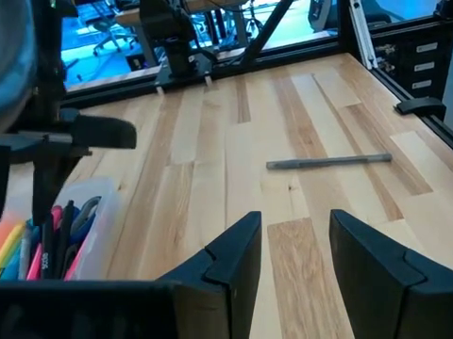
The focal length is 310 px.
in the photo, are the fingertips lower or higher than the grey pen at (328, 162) lower
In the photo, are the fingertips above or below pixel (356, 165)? below
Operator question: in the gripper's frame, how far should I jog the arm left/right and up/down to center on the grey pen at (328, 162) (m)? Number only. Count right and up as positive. [+0.063, -0.063]
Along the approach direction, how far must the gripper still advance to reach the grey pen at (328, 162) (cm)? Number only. 26.8
